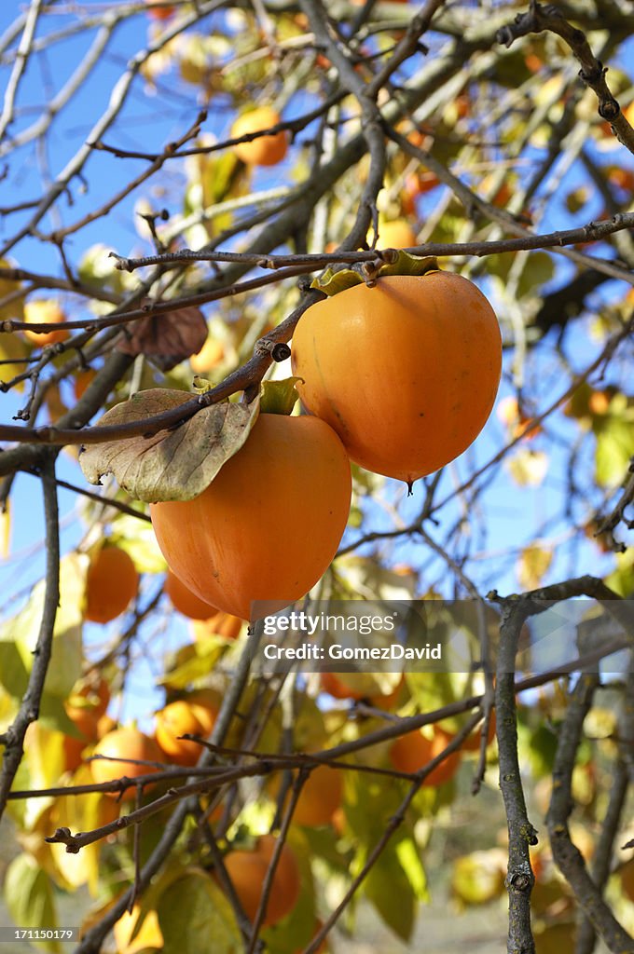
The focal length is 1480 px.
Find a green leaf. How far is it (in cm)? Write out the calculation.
Location: (169, 448)
Endpoints: (81, 468), (253, 424)
Size in pixels = √((253 - 81)² + (468 - 424)²) = 178 px
Real size ≈ 5.8 cm
Distance = focal length · real size / size in pixels = 1480 · 5.8 / 178 = 48.2 cm
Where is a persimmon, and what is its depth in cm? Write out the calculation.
Location: (400, 369)
Endpoints: (297, 385), (502, 354)
Size in pixels = √((502 - 297)² + (385 - 354)²) = 207 px
Real size ≈ 7.3 cm
Distance = focal length · real size / size in pixels = 1480 · 7.3 / 207 = 52.2 cm
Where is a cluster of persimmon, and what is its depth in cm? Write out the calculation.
Location: (356, 411)
Endpoints: (192, 591), (475, 285)
Size in pixels = √((475 - 192)² + (591 - 285)²) = 417 px
Real size ≈ 14.5 cm
Distance = focal length · real size / size in pixels = 1480 · 14.5 / 417 = 51.5 cm
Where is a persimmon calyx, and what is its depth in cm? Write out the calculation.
Location: (361, 274)
Endpoints: (310, 285), (436, 259)
Size in pixels = √((436 - 310)² + (285 - 259)²) = 129 px
Real size ≈ 4.8 cm
Distance = focal length · real size / size in pixels = 1480 · 4.8 / 129 = 55.1 cm
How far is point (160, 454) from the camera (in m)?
0.485
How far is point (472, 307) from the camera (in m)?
0.524
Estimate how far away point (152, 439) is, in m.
0.495
